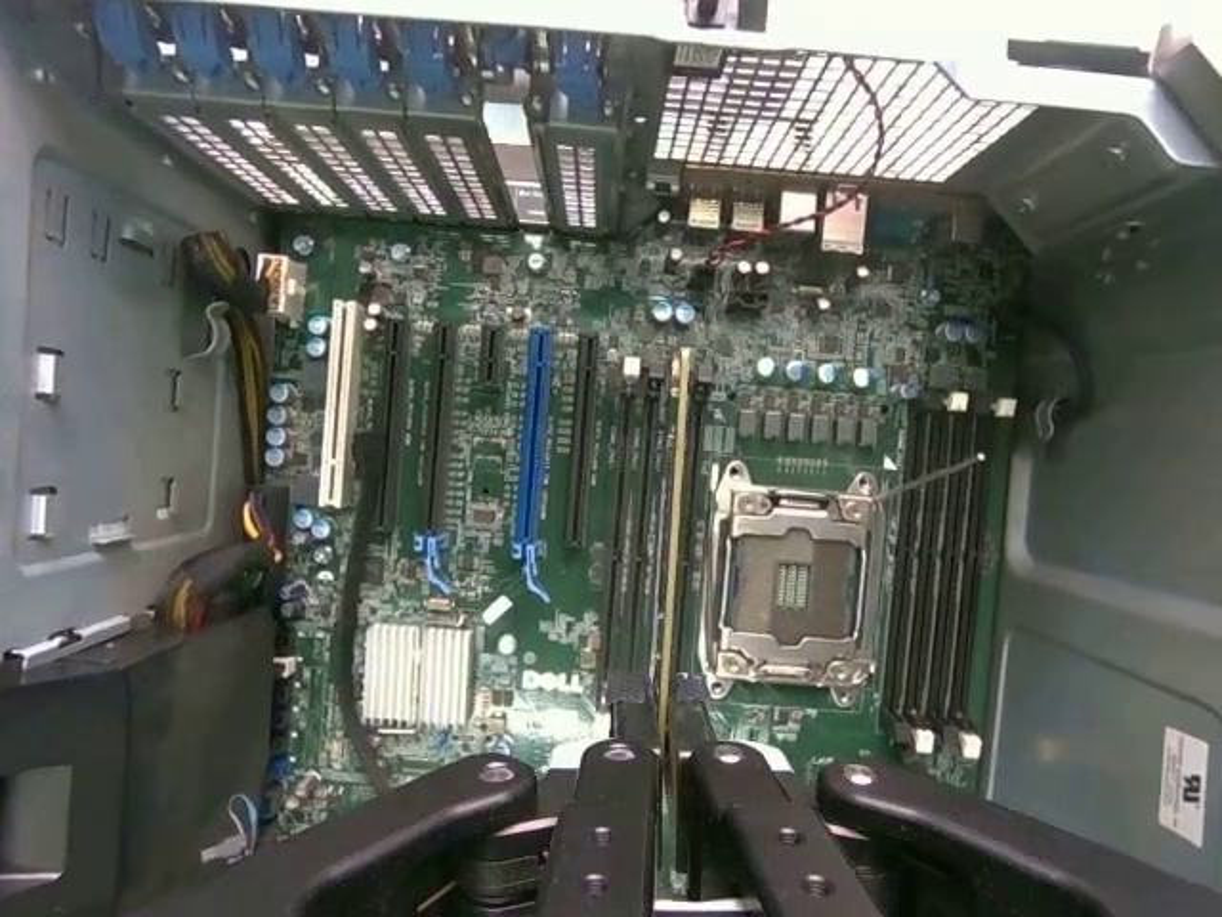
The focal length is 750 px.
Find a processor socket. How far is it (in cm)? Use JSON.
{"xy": [795, 554], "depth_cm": 32.6}
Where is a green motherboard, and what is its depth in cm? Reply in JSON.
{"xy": [562, 392], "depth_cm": 32.6}
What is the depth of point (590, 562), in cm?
32.8
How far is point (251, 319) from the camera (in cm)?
30.0
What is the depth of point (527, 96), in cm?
21.3
